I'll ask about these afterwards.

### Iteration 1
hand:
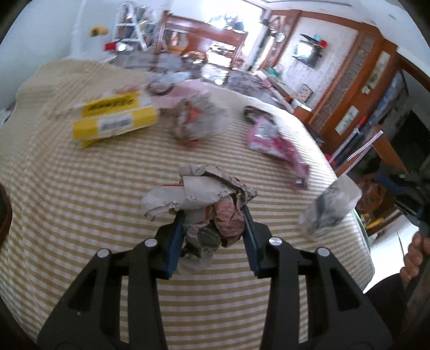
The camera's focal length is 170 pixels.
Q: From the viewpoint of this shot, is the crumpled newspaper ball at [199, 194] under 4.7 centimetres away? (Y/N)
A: N
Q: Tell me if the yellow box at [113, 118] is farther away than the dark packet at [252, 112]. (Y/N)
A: N
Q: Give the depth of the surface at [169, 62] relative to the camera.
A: Around 49.3 centimetres.
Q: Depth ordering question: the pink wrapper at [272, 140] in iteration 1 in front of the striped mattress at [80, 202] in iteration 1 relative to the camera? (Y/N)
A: N
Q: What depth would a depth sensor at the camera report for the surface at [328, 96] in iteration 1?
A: 198.7 centimetres from the camera.

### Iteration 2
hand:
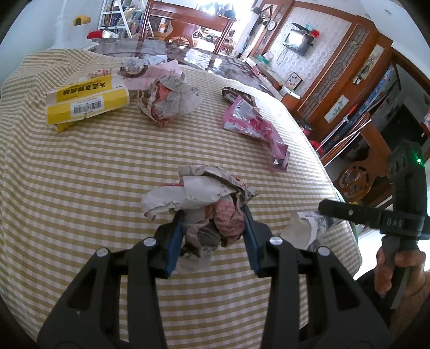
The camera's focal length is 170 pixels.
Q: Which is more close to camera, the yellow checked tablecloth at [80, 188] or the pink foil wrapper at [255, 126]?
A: The yellow checked tablecloth is closest.
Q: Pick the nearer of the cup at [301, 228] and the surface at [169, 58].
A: The cup at [301, 228].
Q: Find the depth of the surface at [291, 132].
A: Around 37.0 centimetres.
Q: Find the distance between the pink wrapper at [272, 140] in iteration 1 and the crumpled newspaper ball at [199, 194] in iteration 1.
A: Straight line: 21.6 centimetres.
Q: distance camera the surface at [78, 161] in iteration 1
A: The depth is 15.1 centimetres.
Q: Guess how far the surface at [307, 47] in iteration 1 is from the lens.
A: Approximately 222.9 centimetres.
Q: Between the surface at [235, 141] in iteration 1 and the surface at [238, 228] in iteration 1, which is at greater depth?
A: It would be the surface at [235, 141] in iteration 1.
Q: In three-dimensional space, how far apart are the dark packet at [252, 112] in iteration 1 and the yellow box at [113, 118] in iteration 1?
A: Roughly 27.0 centimetres.
